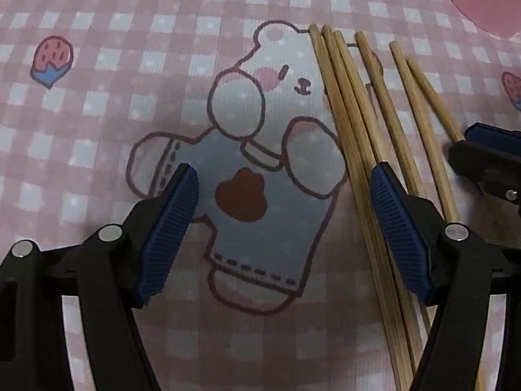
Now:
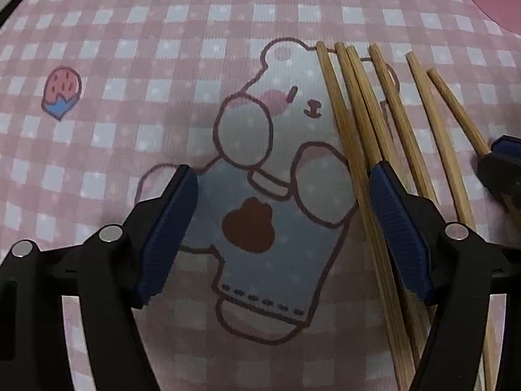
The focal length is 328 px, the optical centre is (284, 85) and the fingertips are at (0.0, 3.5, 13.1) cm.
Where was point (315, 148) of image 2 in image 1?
[305, 122]
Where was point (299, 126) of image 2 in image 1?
[290, 101]
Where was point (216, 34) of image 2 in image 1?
[211, 12]
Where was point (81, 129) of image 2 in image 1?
[71, 98]
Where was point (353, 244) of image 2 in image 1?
[342, 215]
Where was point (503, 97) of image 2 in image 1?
[478, 89]
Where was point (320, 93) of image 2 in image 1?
[310, 73]
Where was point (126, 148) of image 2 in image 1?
[118, 117]
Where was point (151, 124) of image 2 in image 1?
[145, 94]
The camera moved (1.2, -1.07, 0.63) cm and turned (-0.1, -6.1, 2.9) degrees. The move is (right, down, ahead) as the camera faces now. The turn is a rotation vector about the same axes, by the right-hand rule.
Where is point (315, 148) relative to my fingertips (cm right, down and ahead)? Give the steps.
In image 1: (305, 122)
Lens distortion: small
Corrected for the turn = (305, 122) rotated by (0.1, 6.1, -2.9) degrees = (342, 120)
Parallax in y = 120 - 148 = -28 px
Pixels from centre = 120 - 85 = 35 px
Depth = (focal length * move down - pixels from centre * move ahead) / parallax = (328 * (-1.07) - 35 * 0.63) / (-28) = (-350.96 - 22.05) / (-28) = -373.01 / (-28) = 13.3 cm
Right of the camera = (x - centre x) * depth / focal length = (315 - 284) * 13.3 / 328 = 1.3 cm
Down from the camera = (y - centre y) * depth / focal length = (148 - 85) * 13.3 / 328 = 2.6 cm
From the fingertips = (right, down, depth) - fingertips = (1.3, 2.6, 13.3) - (0.0, 3.5, 13.1) = (1.3, -0.9, 0.2) cm
Between the fingers? yes
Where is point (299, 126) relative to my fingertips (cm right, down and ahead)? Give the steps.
In image 1: (290, 101)
Lens distortion: small
Corrected for the turn = (290, 101) rotated by (0.1, 6.1, -2.9) degrees = (326, 99)
Parallax in x = 326 - 299 = 27 px
Pixels from centre = 326 - 284 = 42 px
Depth = (focal length * move right - pixels from centre * move ahead) / parallax = (328 * 1.2 - 42 * 0.63) / 27 = (393.6 - 26.46) / 27 = 367.14 / 27 = 13.6 cm
Right of the camera = (x - centre x) * depth / focal length = (299 - 284) * 13.6 / 328 = 0.6 cm
Down from the camera = (y - centre y) * depth / focal length = (126 - 85) * 13.6 / 328 = 1.7 cm
From the fingertips = (right, down, depth) - fingertips = (0.6, 1.7, 13.6) - (0.0, 3.5, 13.1) = (0.6, -1.8, 0.5) cm
Between the fingers? maybe
